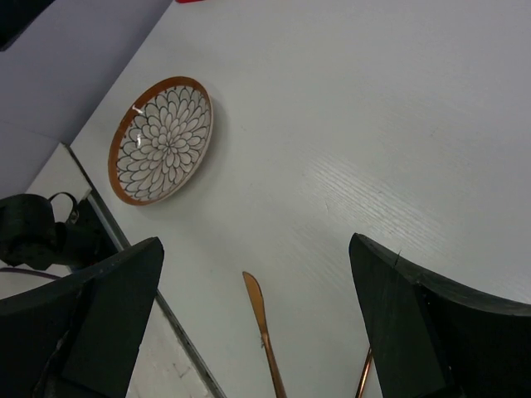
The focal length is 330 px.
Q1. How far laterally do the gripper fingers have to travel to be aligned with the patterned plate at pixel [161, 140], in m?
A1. 0.157m to the left

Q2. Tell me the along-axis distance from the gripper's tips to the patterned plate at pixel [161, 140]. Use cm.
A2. 31.8cm

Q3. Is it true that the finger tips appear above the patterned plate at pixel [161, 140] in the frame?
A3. no

